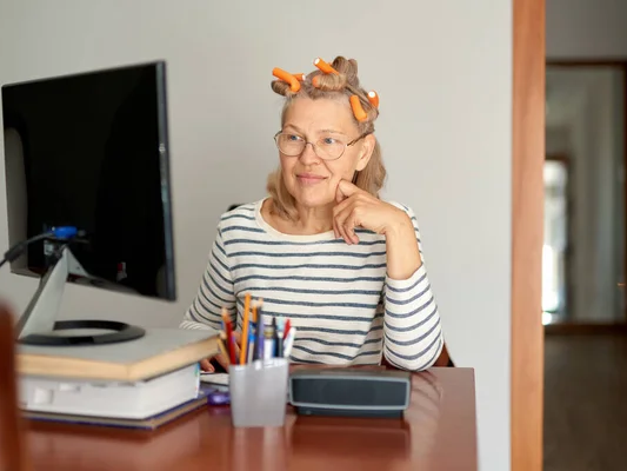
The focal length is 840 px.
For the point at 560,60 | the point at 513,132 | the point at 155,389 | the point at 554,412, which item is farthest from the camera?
the point at 560,60

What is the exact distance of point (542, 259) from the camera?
2282 mm

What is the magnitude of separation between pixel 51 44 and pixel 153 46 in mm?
329

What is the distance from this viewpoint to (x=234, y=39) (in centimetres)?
242

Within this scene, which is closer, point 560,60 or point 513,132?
point 513,132

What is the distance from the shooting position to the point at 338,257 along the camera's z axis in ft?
5.35

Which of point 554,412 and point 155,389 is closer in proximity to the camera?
point 155,389

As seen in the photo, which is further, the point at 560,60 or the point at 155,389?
the point at 560,60

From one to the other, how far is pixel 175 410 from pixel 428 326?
49 cm

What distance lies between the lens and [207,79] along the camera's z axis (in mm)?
2452

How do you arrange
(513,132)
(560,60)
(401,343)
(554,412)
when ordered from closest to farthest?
(401,343) < (513,132) < (554,412) < (560,60)

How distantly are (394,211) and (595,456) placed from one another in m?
2.43

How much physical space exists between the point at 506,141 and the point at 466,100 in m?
0.16

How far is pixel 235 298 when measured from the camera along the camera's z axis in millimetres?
1720

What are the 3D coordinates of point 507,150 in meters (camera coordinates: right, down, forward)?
(0.53, -0.23, 2.29)

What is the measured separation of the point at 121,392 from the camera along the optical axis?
3.53 feet

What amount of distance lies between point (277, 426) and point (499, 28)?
5.11 ft

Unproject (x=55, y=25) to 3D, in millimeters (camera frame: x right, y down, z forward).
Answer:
(-777, -633, 2523)

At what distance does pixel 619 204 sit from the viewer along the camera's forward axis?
21.3 feet

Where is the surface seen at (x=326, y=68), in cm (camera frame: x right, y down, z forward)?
(2, -31, 154)

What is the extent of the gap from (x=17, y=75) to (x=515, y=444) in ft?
6.01

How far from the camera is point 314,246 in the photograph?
1647 mm

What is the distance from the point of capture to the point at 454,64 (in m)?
2.31
